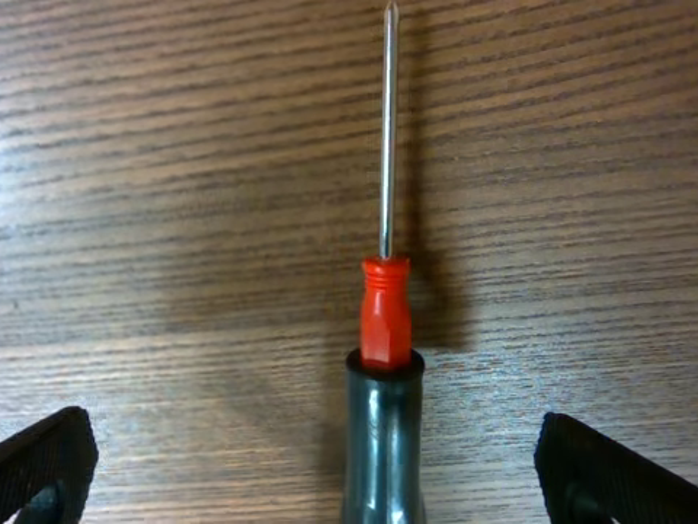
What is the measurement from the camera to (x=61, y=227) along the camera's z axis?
10.4 centimetres

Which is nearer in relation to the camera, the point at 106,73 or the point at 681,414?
the point at 106,73

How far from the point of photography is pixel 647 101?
106 mm

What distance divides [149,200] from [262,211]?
26 millimetres

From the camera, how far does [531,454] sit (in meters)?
0.13

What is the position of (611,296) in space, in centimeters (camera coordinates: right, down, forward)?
(6.3, 0.8, 11.9)

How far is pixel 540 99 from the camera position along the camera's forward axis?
105mm

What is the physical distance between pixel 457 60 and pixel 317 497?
0.12 m

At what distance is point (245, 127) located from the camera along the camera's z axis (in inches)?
3.99

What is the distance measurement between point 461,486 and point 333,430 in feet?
0.13

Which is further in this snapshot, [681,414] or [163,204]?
[681,414]

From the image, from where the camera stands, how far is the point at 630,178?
11.1cm

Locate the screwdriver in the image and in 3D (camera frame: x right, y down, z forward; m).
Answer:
[386, 313], at (0.008, 0.011, 0.101)

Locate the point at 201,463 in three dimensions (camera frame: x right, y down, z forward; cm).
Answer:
(-4.0, 5.4, 12.5)

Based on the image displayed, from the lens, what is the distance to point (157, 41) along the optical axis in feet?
0.31

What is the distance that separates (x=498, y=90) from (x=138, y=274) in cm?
9.1

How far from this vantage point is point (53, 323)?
11.1cm
